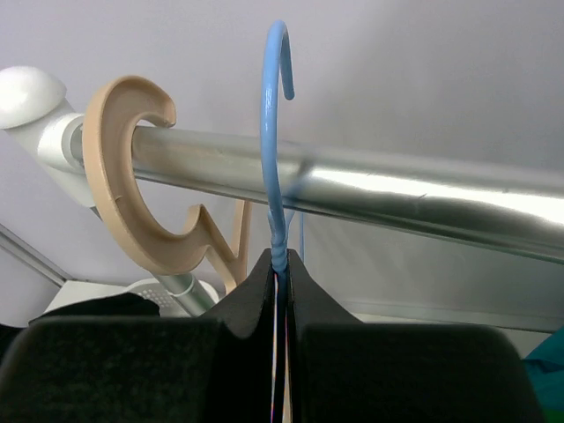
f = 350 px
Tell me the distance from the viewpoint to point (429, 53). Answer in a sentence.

The image puts point (429, 53) at a depth of 273 mm.

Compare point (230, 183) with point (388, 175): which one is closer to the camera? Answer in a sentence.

Comparing point (230, 183) with point (388, 175), the nearer to the camera is point (388, 175).

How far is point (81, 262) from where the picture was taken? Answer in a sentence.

Looking through the camera, point (81, 262) is about 770 mm away.

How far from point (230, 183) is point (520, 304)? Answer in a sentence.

The segment joining point (520, 304) and point (230, 183) has a length of 566 mm.

